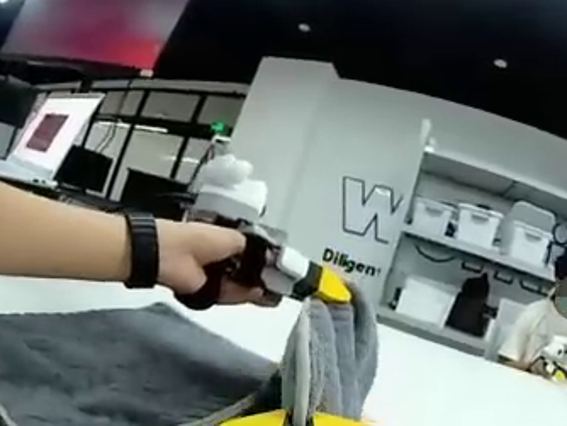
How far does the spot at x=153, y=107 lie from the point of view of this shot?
4624 mm
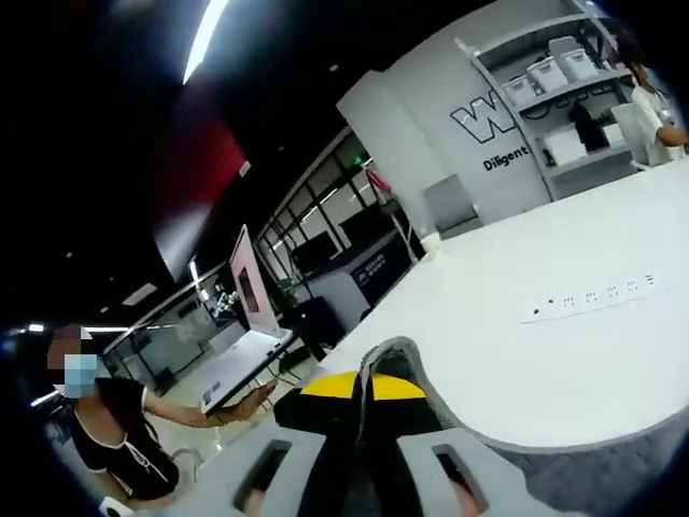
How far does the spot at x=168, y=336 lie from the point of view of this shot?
4097 mm
